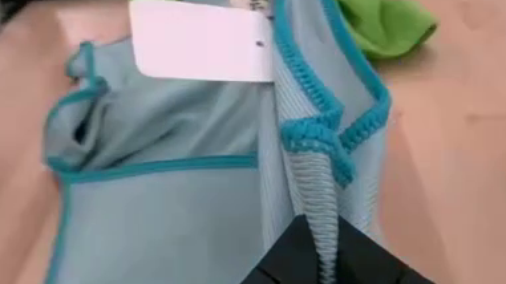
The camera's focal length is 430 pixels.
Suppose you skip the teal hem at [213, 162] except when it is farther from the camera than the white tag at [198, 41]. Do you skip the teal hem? no
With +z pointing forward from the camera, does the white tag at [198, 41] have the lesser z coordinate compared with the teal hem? yes
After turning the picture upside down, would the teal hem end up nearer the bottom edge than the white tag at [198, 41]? no
